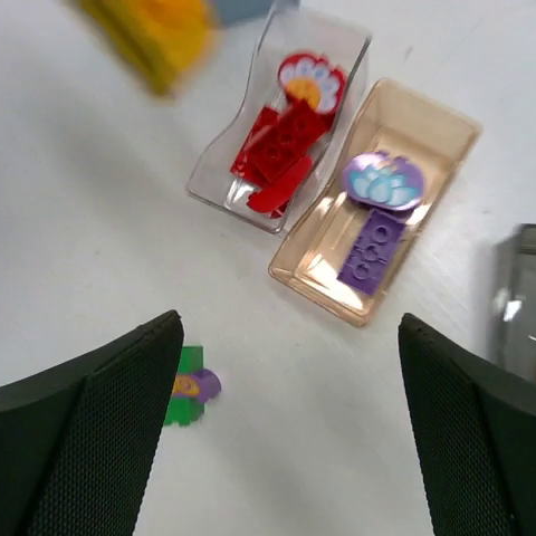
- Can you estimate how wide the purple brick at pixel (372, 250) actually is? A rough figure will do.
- 3 cm
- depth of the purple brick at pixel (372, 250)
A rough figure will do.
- 34 cm
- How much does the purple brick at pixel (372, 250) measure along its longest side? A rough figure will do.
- 6 cm
